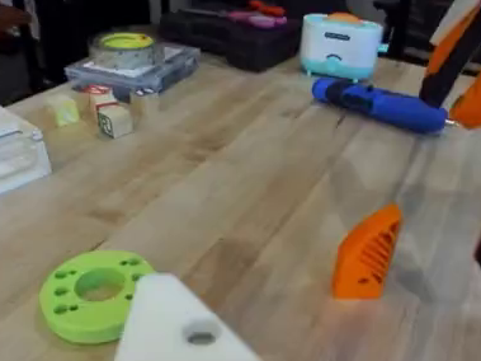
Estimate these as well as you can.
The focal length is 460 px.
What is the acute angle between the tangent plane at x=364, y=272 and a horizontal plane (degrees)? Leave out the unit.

90

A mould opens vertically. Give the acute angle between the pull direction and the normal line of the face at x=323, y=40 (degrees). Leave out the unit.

88

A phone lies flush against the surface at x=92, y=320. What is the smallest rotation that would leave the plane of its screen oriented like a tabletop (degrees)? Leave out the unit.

8

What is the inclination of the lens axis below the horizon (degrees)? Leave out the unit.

32

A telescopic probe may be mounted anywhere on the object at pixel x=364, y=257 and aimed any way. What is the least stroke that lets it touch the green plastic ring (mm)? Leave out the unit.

148

